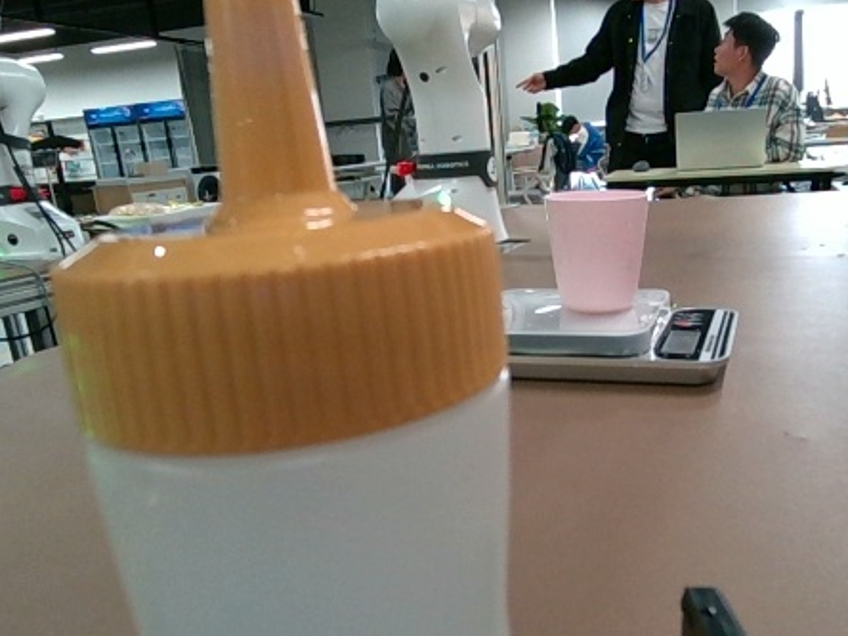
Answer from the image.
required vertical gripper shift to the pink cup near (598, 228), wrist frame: 90 millimeters up
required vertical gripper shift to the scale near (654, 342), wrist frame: 11 millimeters up
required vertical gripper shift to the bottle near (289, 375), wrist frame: 64 millimeters up
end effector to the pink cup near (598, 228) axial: 361 millimeters
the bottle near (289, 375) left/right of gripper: Left
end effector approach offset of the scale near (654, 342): 359 millimeters
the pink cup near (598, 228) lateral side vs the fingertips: Right
